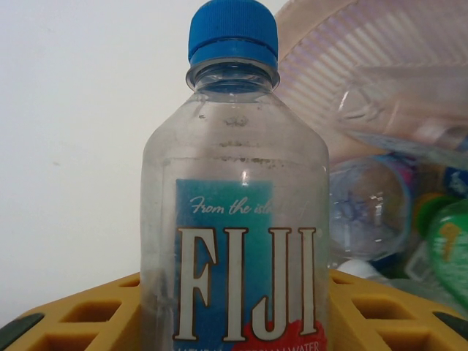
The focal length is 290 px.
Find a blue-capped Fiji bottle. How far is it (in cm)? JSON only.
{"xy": [234, 220], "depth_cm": 6.3}
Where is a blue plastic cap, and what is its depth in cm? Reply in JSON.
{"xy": [232, 30], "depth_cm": 8.4}
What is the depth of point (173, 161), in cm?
6.9
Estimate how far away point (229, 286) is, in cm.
6.1
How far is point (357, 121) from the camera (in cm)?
19.5
